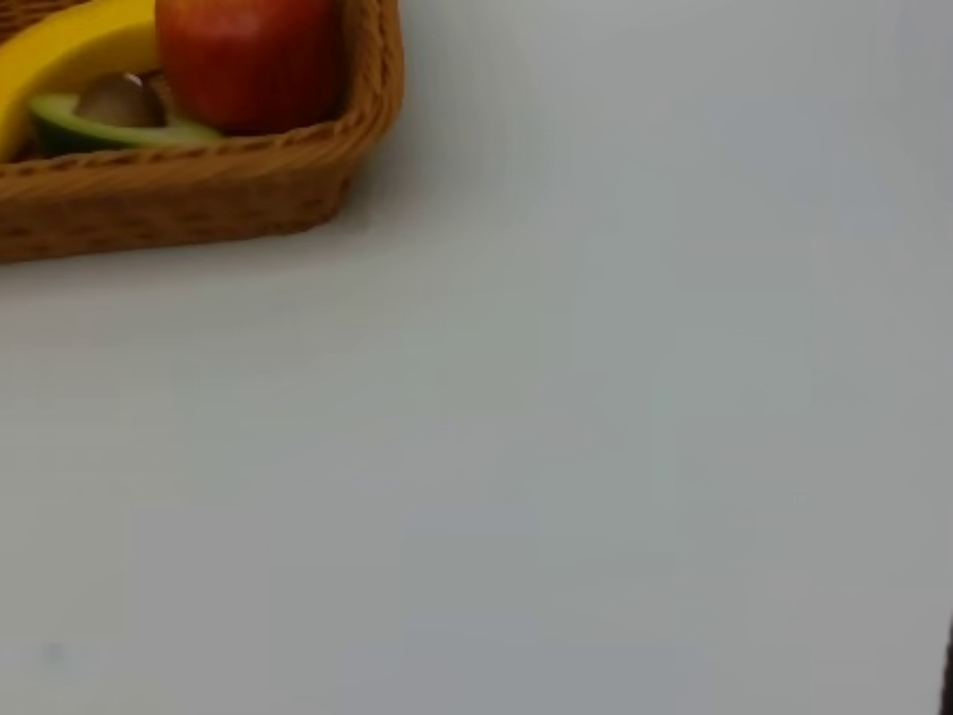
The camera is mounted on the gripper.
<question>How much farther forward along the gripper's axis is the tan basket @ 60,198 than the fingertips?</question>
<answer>0.371 m ahead.</answer>
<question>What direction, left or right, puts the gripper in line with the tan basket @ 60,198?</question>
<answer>Hmm, left.</answer>
